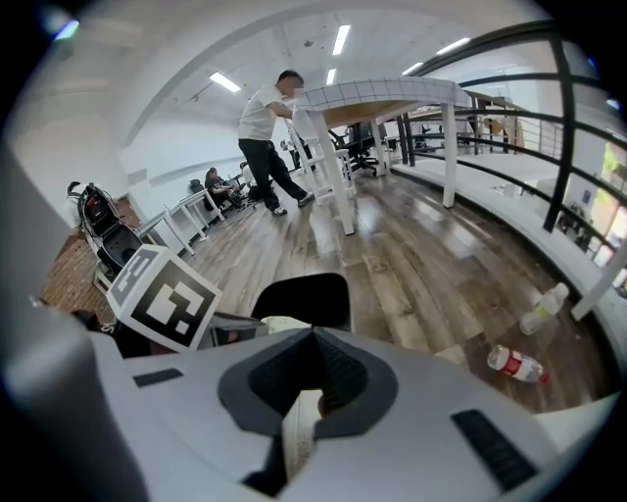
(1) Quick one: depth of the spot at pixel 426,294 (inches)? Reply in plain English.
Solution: From the viewpoint of this photo, the spot at pixel 426,294 is 17.6 in away.
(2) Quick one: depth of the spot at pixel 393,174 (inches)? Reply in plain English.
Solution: From the viewpoint of this photo, the spot at pixel 393,174 is 63.0 in away.
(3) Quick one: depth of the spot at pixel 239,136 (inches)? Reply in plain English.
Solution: From the viewpoint of this photo, the spot at pixel 239,136 is 43.7 in away.
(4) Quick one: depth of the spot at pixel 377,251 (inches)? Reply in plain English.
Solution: From the viewpoint of this photo, the spot at pixel 377,251 is 27.5 in away.
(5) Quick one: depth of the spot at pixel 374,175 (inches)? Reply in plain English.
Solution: From the viewpoint of this photo, the spot at pixel 374,175 is 67.9 in away.
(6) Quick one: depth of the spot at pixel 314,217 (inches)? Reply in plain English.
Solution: From the viewpoint of this photo, the spot at pixel 314,217 is 49.8 in away.
